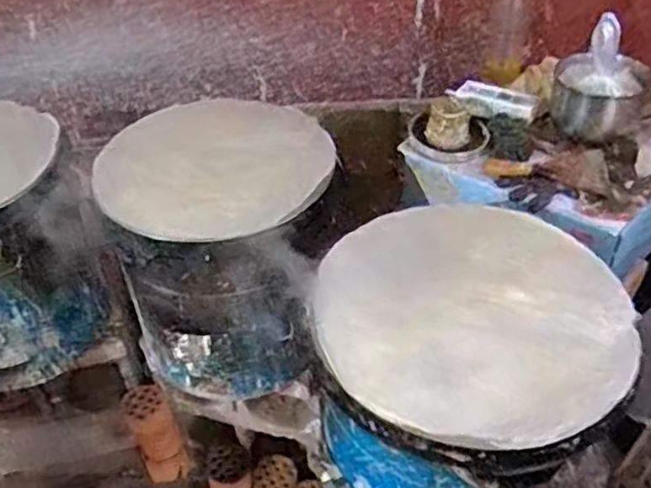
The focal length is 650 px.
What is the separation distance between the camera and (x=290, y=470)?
53.61 inches

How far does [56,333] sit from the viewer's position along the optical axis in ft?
3.645

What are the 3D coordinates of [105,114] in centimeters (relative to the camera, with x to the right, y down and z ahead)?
(-47.6, -28.0, 137.9)

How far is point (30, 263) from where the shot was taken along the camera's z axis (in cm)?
99.7

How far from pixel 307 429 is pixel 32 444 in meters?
0.611

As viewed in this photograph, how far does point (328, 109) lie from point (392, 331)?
76.8cm

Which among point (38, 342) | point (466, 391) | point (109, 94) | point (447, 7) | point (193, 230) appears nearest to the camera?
point (466, 391)

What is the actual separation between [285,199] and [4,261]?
438mm

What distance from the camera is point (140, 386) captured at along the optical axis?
132.3cm

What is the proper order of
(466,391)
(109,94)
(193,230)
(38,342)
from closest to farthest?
(466,391) < (193,230) < (38,342) < (109,94)

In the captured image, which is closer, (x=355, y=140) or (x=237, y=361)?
(x=237, y=361)

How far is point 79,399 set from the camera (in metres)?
1.314

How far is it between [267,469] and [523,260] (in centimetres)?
82.4

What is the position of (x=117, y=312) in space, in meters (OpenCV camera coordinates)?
(-0.403, 0.133, 1.221)

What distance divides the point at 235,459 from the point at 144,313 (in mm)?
541

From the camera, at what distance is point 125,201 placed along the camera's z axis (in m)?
0.881

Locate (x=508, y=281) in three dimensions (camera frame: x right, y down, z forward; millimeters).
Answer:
(213, 45, 776)

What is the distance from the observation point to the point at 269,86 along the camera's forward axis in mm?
1345

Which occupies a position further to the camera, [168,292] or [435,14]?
[435,14]

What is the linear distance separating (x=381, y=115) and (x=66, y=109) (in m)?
0.674

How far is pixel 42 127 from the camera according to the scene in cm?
103.2

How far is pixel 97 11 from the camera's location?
1.184 m

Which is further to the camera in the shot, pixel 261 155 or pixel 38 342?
pixel 38 342
